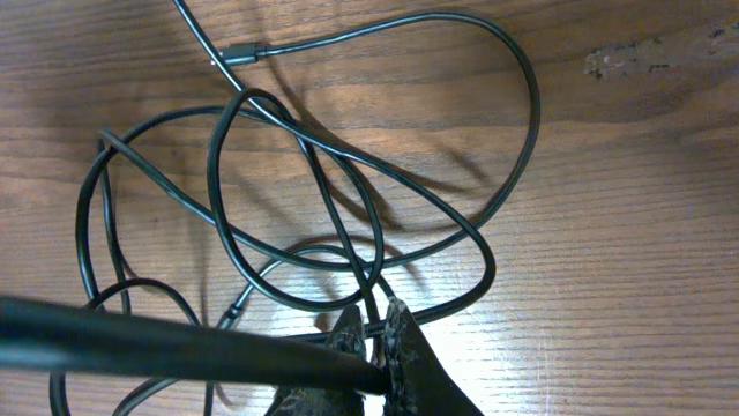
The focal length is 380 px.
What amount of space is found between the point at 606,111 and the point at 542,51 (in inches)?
1.77

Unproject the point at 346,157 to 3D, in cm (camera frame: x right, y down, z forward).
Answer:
(-1.1, -2.7, 21.2)

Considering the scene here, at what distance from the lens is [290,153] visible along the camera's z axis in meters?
0.222

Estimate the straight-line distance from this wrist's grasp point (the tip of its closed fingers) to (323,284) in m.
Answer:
0.130

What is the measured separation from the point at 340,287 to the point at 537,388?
12.2cm

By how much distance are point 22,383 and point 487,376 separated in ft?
1.055

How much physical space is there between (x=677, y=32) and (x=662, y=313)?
0.140 meters

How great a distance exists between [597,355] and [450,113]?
150 mm

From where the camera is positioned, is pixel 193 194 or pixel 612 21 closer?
pixel 612 21

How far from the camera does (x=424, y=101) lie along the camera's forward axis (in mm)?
206

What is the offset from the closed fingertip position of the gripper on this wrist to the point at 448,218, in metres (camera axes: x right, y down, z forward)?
(0.046, -0.028, 0.112)

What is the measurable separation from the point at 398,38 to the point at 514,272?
14.3 centimetres

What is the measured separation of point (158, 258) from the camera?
0.242m

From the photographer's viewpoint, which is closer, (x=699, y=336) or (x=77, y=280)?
(x=699, y=336)

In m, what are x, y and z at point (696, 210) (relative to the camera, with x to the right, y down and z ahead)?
(0.165, 0.002, 0.184)

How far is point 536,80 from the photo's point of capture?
0.638 ft

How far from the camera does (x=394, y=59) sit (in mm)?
208

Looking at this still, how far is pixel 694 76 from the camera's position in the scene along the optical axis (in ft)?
0.596

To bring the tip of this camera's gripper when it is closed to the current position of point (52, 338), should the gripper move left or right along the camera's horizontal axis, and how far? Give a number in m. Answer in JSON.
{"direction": "left", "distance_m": 0.028}

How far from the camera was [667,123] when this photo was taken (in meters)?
0.185

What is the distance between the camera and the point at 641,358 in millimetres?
192

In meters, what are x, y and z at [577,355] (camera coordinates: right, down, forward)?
(0.113, 0.079, 0.198)

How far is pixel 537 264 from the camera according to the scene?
20.0cm

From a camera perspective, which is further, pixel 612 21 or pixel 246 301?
pixel 246 301

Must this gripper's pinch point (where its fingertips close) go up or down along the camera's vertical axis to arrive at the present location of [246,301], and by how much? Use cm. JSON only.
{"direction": "down", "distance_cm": 2.4}
